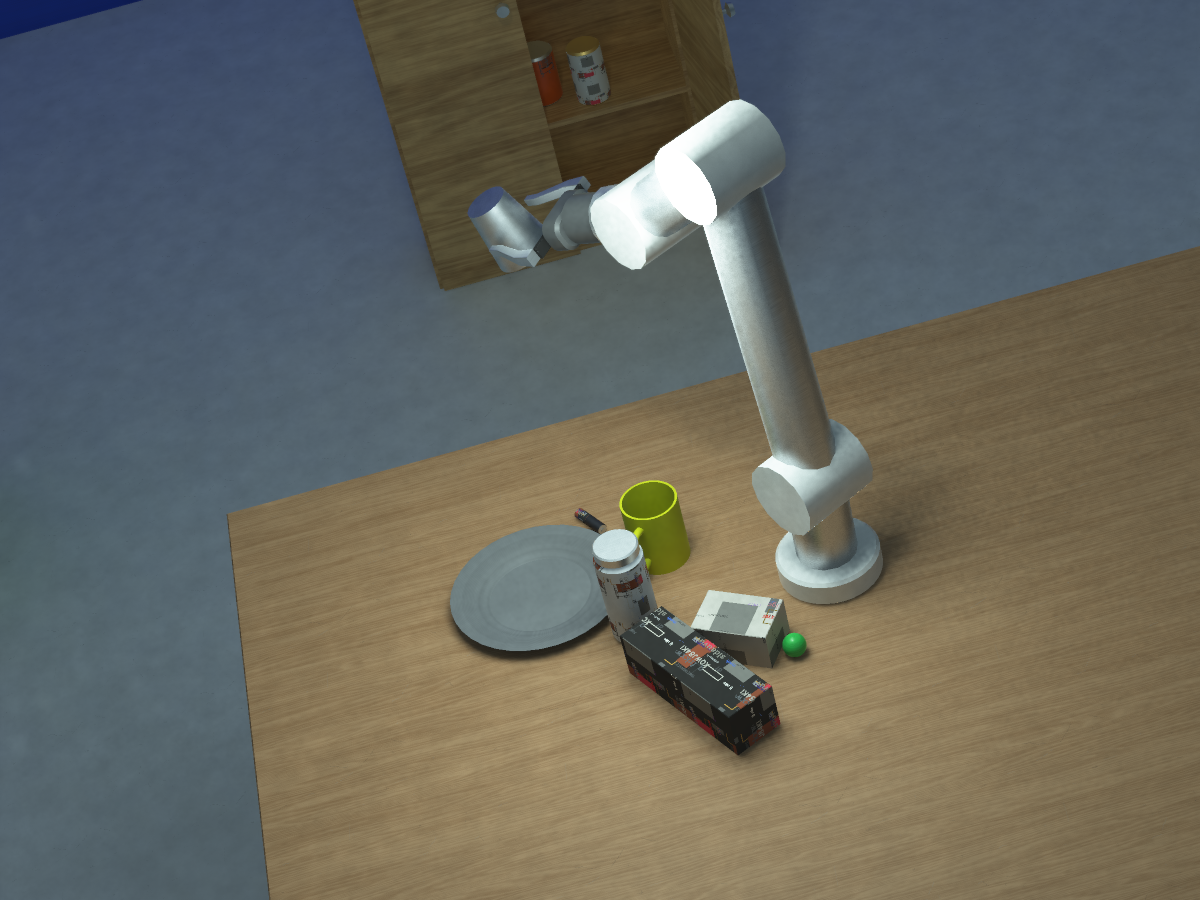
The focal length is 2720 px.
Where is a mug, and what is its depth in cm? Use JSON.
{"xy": [656, 525], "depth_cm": 335.5}
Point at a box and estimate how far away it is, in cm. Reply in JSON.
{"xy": [700, 680], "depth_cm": 316.1}
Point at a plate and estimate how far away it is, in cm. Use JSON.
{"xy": [530, 589], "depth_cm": 343.0}
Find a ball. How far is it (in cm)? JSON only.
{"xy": [794, 644], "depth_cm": 323.1}
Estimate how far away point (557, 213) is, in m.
3.383
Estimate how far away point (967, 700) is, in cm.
314.2
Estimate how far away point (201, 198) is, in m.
5.846
